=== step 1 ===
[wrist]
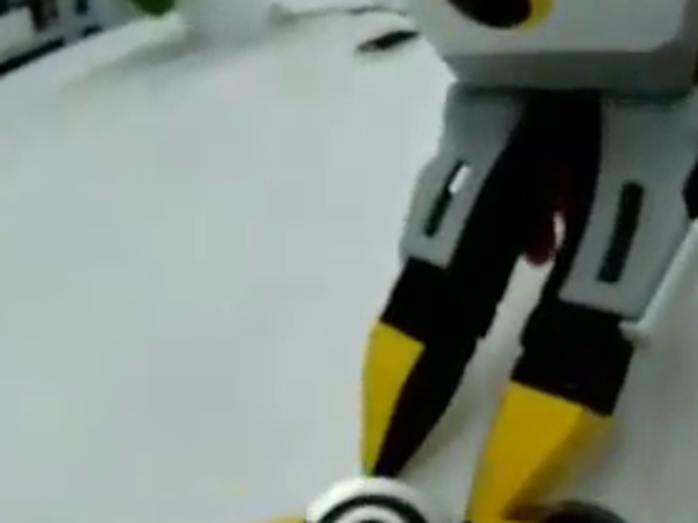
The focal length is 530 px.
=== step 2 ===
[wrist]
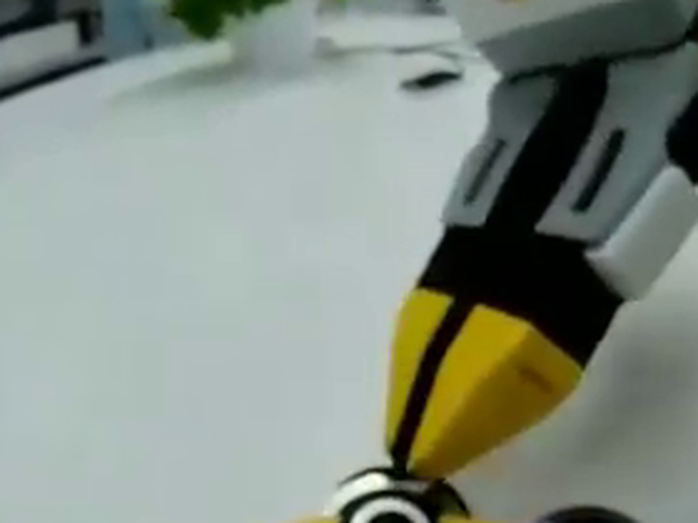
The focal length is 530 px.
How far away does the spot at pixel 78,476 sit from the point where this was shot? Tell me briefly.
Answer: 6.2 inches or so.
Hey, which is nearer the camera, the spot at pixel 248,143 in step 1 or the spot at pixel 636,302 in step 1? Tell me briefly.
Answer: The spot at pixel 636,302 in step 1, it seems.
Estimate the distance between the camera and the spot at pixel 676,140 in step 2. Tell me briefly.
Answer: I'd estimate 4.3 inches.
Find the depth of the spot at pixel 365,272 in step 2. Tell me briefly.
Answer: Depth: 10.4 inches.
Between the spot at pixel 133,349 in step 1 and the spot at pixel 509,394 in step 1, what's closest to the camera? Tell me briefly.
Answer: Should be the spot at pixel 509,394 in step 1.
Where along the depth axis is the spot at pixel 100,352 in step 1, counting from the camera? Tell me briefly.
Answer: 8.4 inches, roughly.
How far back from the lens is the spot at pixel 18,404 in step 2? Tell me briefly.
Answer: I'd say 7.3 inches.
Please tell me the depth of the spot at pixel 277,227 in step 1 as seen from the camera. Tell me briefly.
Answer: Its depth is about 11.2 inches.
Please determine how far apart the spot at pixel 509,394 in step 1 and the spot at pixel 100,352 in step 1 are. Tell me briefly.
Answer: They're about 6.8 inches apart.
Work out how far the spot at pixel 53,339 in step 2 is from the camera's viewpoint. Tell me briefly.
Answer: Roughly 8.8 inches from the viewpoint.
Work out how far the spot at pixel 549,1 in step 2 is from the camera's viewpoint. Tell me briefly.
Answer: I'd estimate 4.9 inches.
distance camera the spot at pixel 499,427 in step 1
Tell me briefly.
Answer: 4.8 inches.
